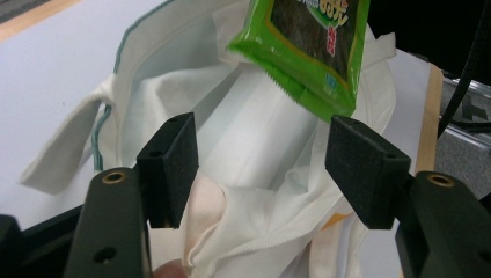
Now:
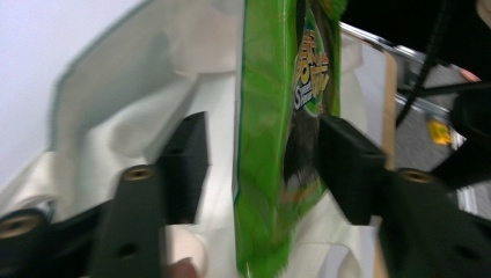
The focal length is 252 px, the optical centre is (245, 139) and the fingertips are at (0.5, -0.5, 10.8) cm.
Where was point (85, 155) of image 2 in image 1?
[137, 97]
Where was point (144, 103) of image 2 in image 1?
[190, 72]
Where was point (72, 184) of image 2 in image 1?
[125, 111]
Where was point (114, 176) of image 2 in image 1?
[157, 116]
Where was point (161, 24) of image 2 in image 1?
[212, 8]
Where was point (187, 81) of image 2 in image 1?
[228, 67]
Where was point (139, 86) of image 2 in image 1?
[188, 60]
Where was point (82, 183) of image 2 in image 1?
[131, 118]
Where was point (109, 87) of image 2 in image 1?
[164, 51]
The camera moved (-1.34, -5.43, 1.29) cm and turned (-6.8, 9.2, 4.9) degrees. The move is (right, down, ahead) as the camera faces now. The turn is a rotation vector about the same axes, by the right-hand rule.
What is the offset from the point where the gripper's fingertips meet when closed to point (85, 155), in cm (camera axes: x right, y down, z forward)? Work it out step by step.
In image 1: (137, 97)
Lens distortion: small
Corrected for the turn = (137, 97) rotated by (6.8, -9.2, -4.9) degrees = (76, 73)
Shift in y = 73 − 155 = -82 px
Pixels from centre = 73 − 139 = -66 px
Depth = (focal length × move down − pixels from centre × move ahead) ÷ shift = (252 × (-5.43) − (-66) × 1.29) ÷ (-82) = (-1368.36 − (-85.14)) ÷ (-82) = -1283.22 ÷ (-82) = 15.6 cm
Right of the camera = (x − centre x) × depth ÷ focal length = (85 − 245) × 15.6 ÷ 252 = -9.9 cm
Down from the camera = (y − centre y) × depth ÷ focal length = (155 − 139) × 15.6 ÷ 252 = 1.0 cm
From the fingertips = (right, down, depth) − fingertips = (-9.9, 1.0, 15.6) − (0.5, -0.5, 10.8) = (-10.4, 1.5, 4.8) cm
Between the fingers? no
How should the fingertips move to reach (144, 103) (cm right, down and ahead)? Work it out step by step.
In image 1: (190, 72)
Lens distortion: small
Corrected for the turn = (190, 72) rotated by (6.8, -9.2, -4.9) degrees = (135, 42)
Shift in y = 42 − 103 = -61 px
Pixels from centre = 42 − 139 = -97 px
Depth = (focal length × move down − pixels from centre × move ahead) ÷ shift = (252 × (-5.43) − (-97) × 1.29) ÷ (-61) = (-1368.36 − (-125.13)) ÷ (-61) = -1243.23 ÷ (-61) = 20.4 cm
Right of the camera = (x − centre x) × depth ÷ focal length = (144 − 245) × 20.4 ÷ 252 = -8.2 cm
Down from the camera = (y − centre y) × depth ÷ focal length = (103 − 139) × 20.4 ÷ 252 = -2.9 cm
From the fingertips = (right, down, depth) − fingertips = (-8.2, -2.9, 20.4) − (0.5, -0.5, 10.8) = (-8.7, -2.4, 9.6) cm
Between the fingers? no
